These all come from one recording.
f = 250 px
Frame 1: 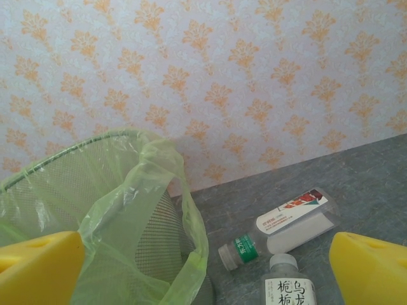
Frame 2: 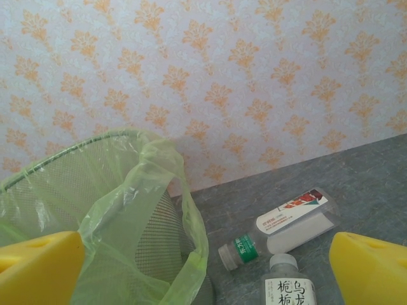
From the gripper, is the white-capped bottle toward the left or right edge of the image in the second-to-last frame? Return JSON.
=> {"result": "right"}
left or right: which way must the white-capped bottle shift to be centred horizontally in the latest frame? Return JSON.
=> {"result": "left"}
